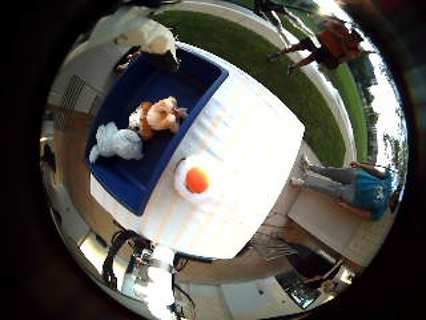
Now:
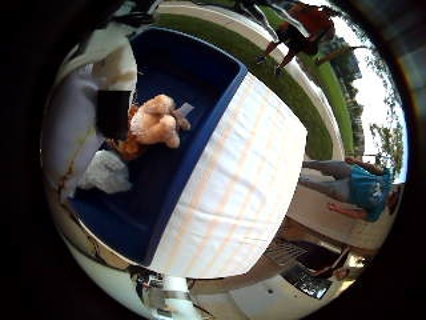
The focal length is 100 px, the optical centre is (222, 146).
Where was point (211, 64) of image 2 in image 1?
[203, 69]
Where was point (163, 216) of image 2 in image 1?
[157, 169]
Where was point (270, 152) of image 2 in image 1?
[258, 142]
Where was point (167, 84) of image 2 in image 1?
[173, 85]
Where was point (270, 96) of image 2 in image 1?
[264, 94]
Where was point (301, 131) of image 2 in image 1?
[296, 126]
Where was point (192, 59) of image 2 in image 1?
[190, 65]
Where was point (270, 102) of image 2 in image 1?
[263, 98]
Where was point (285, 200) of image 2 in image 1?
[274, 189]
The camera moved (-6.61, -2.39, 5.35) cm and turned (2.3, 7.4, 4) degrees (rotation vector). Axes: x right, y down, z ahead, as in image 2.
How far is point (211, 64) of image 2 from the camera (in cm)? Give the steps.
Match in image 1: (203, 69)
Lens distortion: too large to triangulate
Estimated depth ≈ 15.8 cm
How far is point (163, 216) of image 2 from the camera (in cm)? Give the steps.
Match in image 1: (157, 169)
Lens distortion: too large to triangulate
Estimated depth ≈ 9.1 cm
